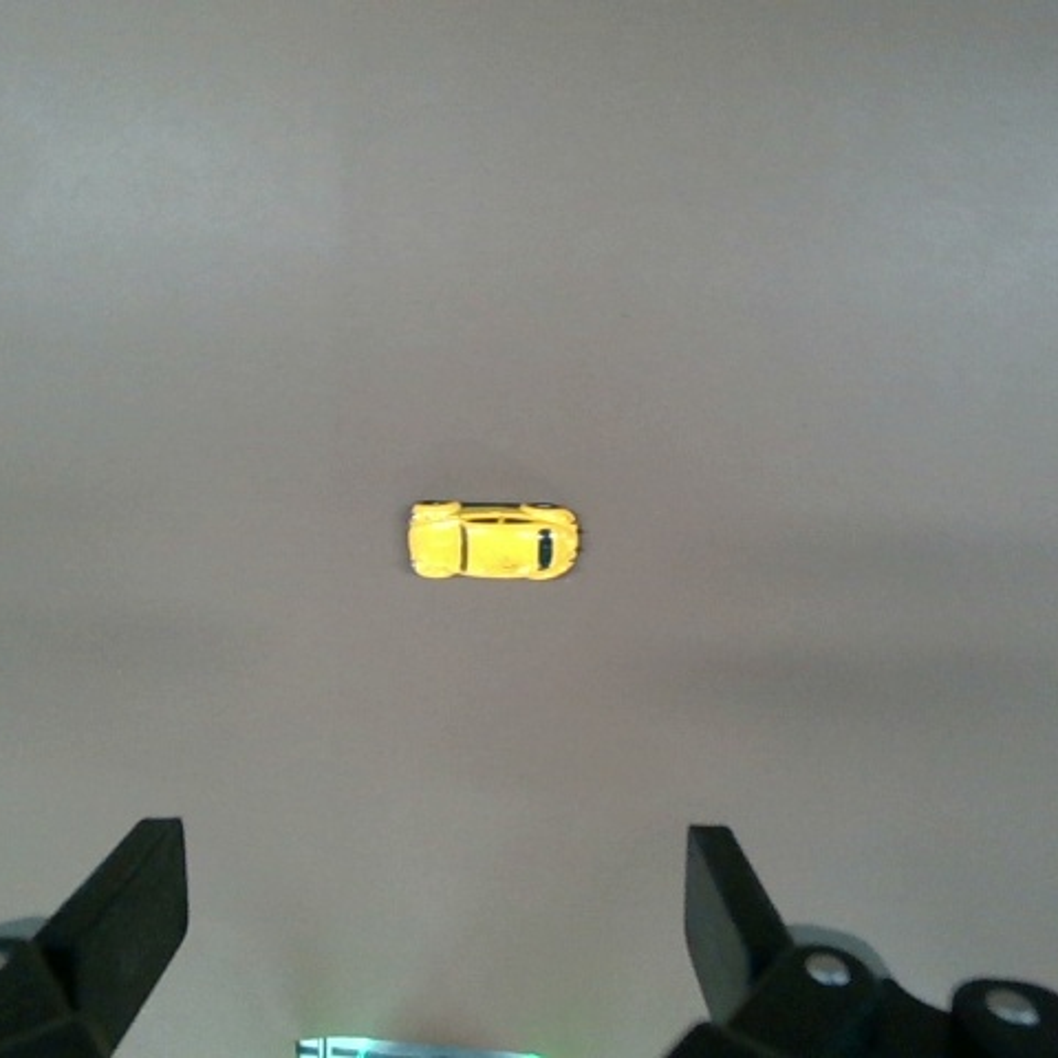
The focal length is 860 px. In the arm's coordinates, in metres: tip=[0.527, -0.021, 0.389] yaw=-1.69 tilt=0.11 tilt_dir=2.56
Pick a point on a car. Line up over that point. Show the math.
Car: pixel (505, 541)
Spot straight below the gripper: (506, 494)
Error right in the image ≈ 0.001 m
Error up in the image ≈ -0.022 m
Image right, in the arm's axes = (cos(yaw), sin(yaw)) = (cos(-1.69), sin(-1.69)) = (-0.119, -0.993)
Image up, in the arm's axes = (-sin(yaw), cos(yaw)) = (0.993, -0.119)
Move = error right × image right + error up × image up = 0.001 × (-0.119, -0.993) + (-0.022) × (0.993, -0.119) = (-0.022, 0.002) m
Goal = tip + move = (0.527, -0.021) + (-0.022, 0.002) = (0.505, -0.019) m
Length of the move = √((-0.022)² + 0.002²) = 0.022 m
Lined up before the move (within 0.02 m)? 0.022 ≥ 0.02, so no
